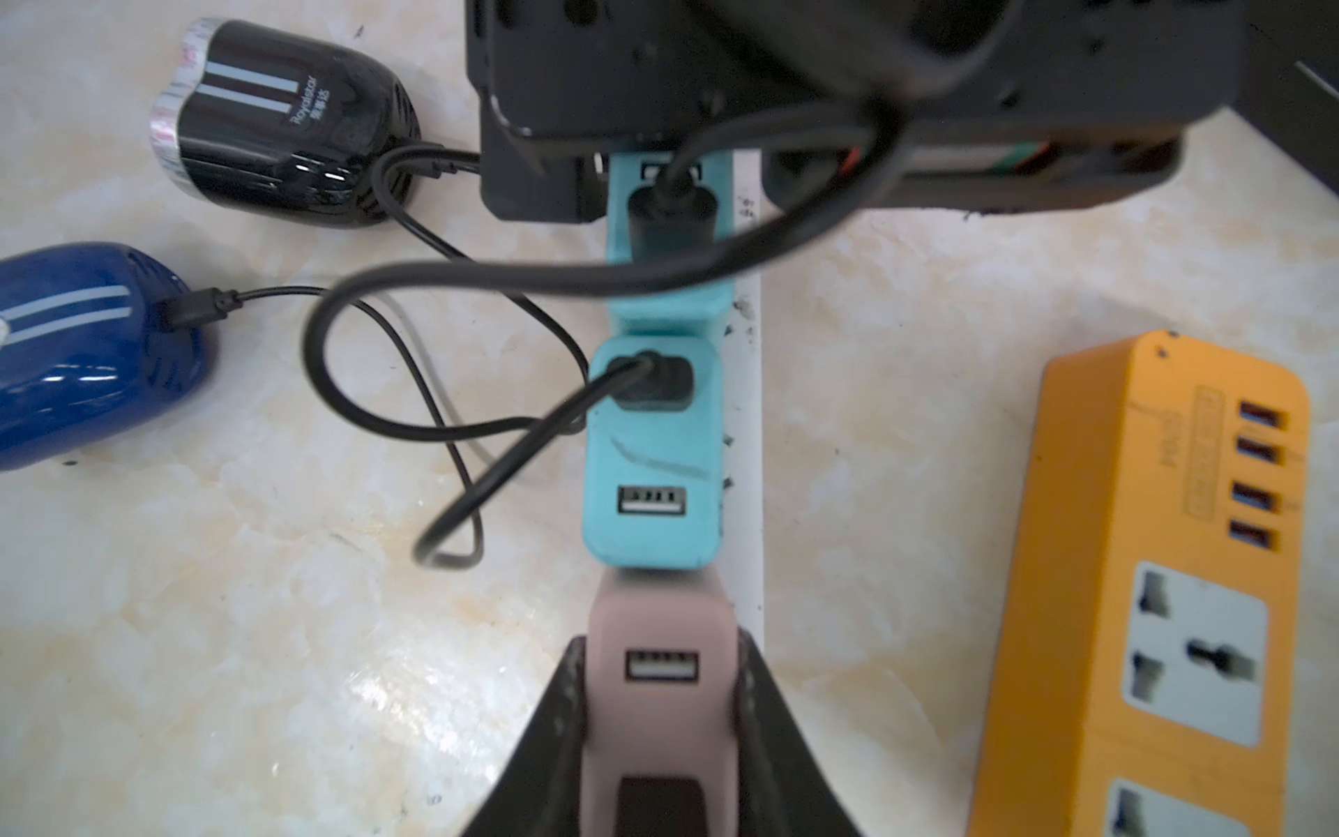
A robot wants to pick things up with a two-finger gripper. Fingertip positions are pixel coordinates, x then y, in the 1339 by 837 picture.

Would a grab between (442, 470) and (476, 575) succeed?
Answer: Yes

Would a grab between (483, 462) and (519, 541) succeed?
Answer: Yes

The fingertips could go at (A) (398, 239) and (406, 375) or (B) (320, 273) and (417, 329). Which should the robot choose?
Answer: A

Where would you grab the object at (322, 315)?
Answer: [[356, 361], [379, 243]]

